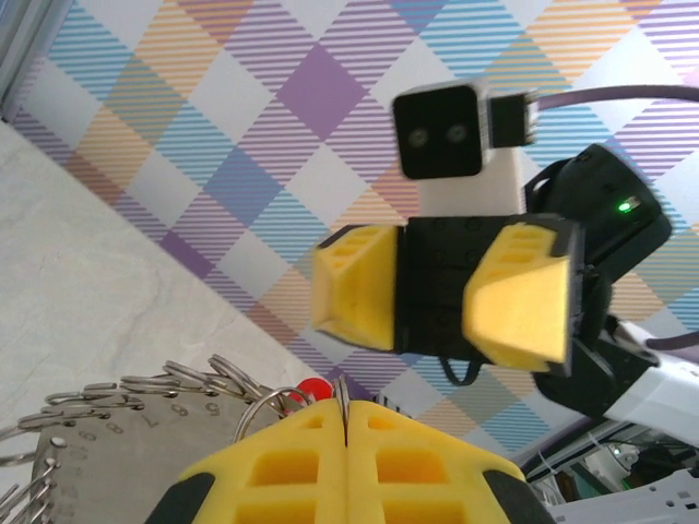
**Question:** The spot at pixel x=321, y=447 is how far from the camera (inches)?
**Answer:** About 2.8 inches

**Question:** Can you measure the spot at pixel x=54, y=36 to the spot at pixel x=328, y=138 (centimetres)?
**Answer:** About 38.7 centimetres

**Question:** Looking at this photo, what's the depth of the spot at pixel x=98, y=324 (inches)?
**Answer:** About 17.6 inches

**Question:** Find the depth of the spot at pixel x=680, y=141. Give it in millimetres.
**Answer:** About 535 millimetres

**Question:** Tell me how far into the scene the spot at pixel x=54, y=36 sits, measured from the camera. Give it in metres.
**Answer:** About 0.565 metres

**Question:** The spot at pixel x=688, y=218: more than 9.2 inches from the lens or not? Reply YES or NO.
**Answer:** YES

